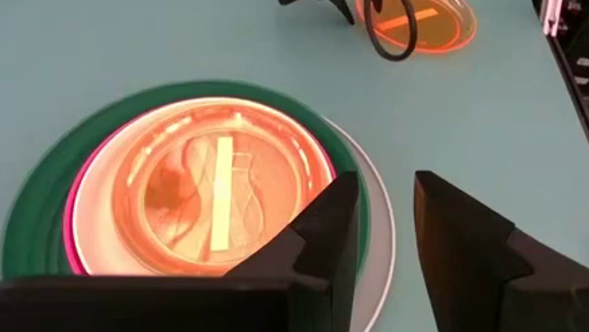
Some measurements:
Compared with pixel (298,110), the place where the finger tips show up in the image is lower.
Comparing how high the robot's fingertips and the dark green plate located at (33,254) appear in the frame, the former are higher.
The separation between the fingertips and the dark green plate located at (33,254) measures 280 mm.
